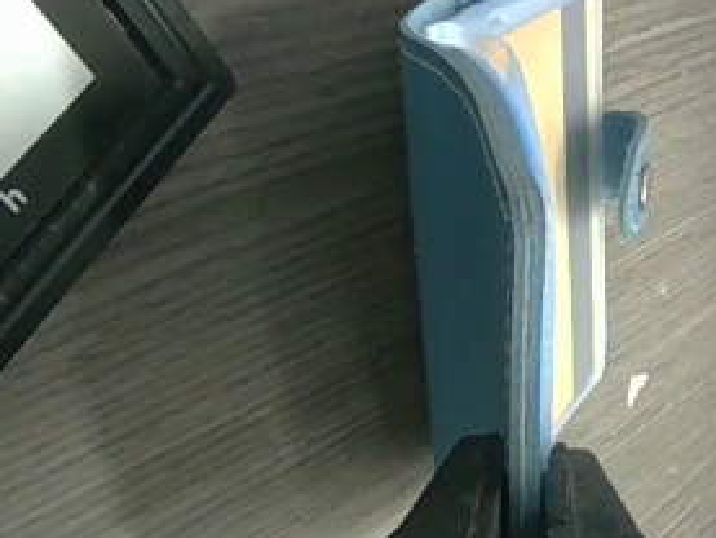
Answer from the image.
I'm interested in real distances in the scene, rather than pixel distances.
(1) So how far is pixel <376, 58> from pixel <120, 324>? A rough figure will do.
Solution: 0.07 meters
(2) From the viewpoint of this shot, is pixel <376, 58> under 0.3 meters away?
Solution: Yes
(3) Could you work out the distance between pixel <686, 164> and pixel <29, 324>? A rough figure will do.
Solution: 0.20 meters
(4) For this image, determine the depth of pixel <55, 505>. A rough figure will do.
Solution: 0.17 meters
